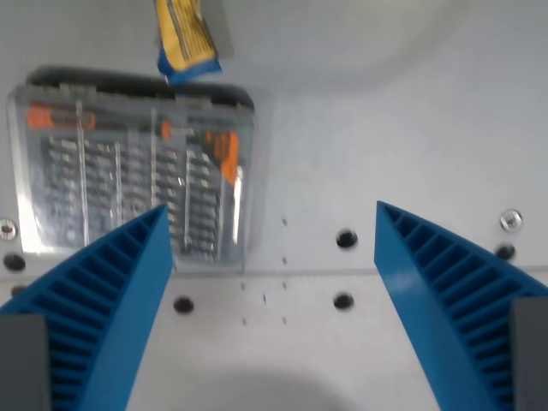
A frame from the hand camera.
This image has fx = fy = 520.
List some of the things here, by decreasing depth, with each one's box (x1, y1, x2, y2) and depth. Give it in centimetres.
- clear plastic toolbox: [9, 85, 253, 268], 37.7 cm
- yellow blue snack packet: [155, 0, 221, 84], 33.9 cm

